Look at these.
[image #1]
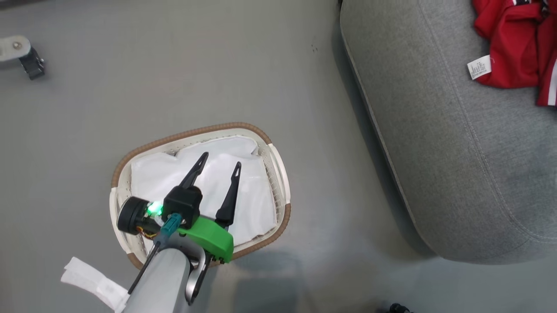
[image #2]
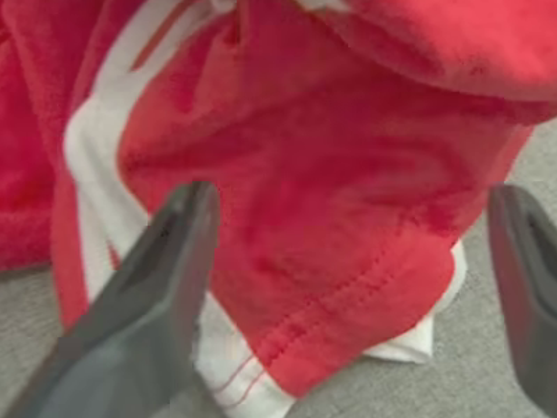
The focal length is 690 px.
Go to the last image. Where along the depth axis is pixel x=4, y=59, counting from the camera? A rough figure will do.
0.18 m
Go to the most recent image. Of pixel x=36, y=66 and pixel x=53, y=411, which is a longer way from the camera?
pixel x=36, y=66
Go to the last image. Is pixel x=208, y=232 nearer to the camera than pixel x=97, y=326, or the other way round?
pixel x=97, y=326
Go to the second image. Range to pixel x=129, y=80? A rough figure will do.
0.15 m
